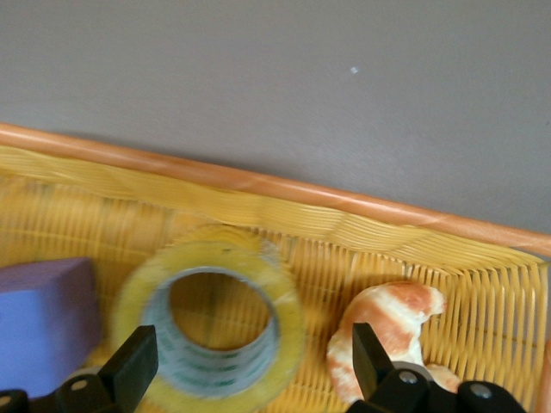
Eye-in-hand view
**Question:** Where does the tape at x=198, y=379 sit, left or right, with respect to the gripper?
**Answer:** That's left.

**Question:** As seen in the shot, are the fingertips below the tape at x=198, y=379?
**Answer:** No.

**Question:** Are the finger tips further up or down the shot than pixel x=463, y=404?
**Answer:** In the shot, the finger tips appear further up.

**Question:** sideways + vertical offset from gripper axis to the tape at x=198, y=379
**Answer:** To line the gripper up with the tape at x=198, y=379 in its own frame, it should move 3.9 centimetres to the left and 5.5 centimetres down.

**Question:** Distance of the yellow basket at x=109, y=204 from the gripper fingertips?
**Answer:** Looks like 13.5 centimetres.

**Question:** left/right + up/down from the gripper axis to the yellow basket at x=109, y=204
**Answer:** Move the gripper 10.2 centimetres to the left and 5.5 centimetres up.

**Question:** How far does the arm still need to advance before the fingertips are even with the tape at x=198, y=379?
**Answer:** 4.3 centimetres.

